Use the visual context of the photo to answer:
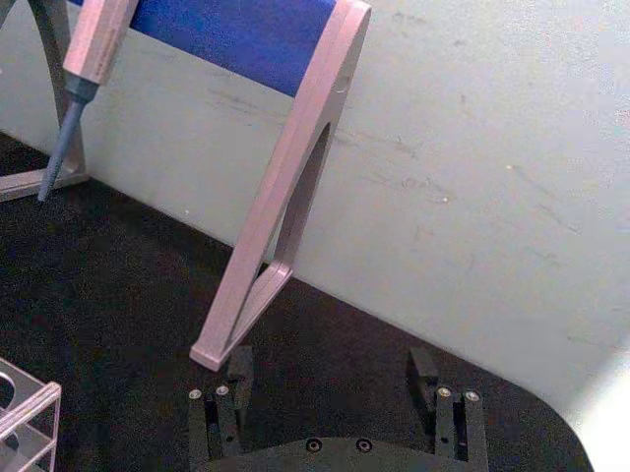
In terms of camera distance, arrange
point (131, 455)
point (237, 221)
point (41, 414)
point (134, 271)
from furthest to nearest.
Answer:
point (237, 221), point (134, 271), point (131, 455), point (41, 414)

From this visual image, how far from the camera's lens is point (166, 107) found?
0.43 metres

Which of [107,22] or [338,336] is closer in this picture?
[107,22]

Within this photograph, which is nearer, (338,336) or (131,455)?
(131,455)

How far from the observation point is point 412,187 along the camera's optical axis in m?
0.39

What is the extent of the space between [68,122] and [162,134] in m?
0.17

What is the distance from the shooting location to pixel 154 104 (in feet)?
1.44

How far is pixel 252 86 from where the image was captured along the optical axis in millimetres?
401

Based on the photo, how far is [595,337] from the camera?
0.39 m

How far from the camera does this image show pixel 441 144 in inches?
14.44

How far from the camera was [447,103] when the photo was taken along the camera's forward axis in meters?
0.35

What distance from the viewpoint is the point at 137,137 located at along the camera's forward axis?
45.9 cm

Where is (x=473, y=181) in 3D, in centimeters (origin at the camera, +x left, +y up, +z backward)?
(-15.5, 5.3, -37.1)

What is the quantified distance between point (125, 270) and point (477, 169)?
1.133ft

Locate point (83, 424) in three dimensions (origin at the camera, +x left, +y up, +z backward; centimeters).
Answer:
(14.0, -11.5, -23.4)

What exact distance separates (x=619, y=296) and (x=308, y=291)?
12.18 inches

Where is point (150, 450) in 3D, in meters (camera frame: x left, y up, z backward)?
(0.099, -0.131, -0.234)

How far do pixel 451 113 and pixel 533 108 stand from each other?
0.223 feet

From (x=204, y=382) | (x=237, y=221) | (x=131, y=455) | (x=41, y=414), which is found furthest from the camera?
(x=237, y=221)

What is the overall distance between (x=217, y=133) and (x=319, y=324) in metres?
0.24

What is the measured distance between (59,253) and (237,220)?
183 millimetres

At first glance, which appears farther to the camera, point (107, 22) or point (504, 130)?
point (504, 130)

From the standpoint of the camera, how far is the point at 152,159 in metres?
0.46
